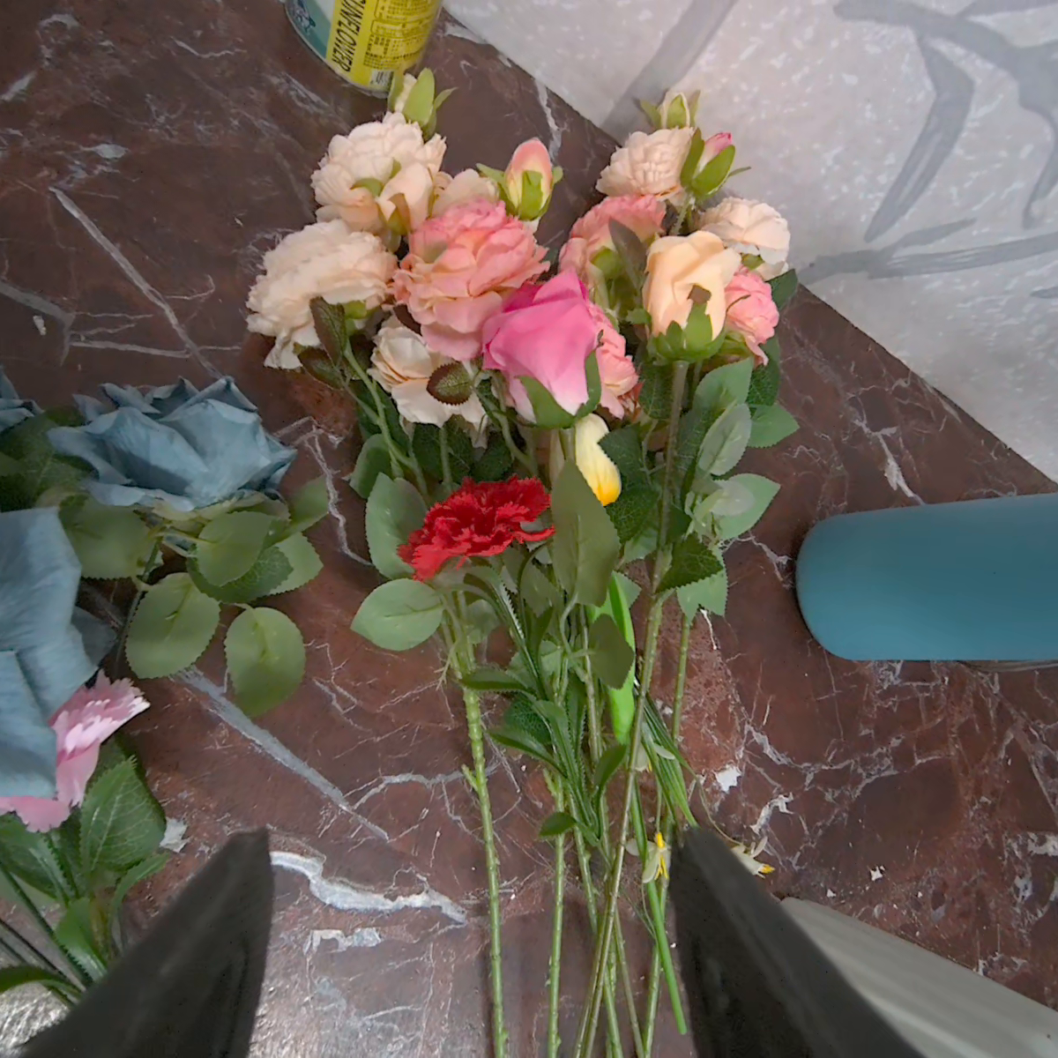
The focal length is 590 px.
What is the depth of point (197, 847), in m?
0.265
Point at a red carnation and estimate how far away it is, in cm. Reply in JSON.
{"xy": [479, 519], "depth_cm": 25.0}
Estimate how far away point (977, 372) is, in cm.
54.3
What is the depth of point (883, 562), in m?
0.378
